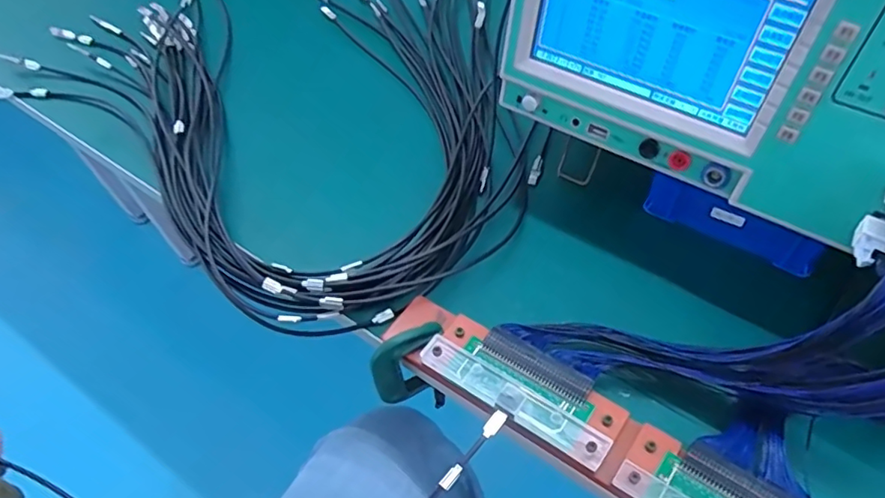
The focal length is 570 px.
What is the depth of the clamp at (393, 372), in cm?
45.7
